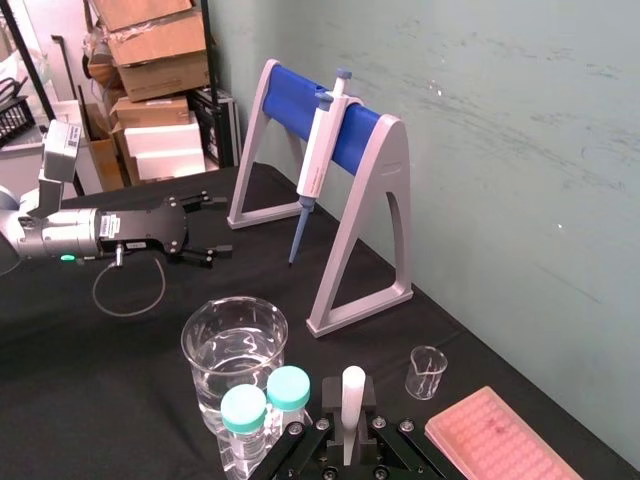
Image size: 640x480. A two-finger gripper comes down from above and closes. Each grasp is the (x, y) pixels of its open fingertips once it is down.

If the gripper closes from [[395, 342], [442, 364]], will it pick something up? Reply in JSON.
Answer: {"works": false, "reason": "slips"}

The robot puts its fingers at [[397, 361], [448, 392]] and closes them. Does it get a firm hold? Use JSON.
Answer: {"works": true}

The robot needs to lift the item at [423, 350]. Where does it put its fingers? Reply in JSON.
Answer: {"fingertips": [[397, 366], [449, 387]]}

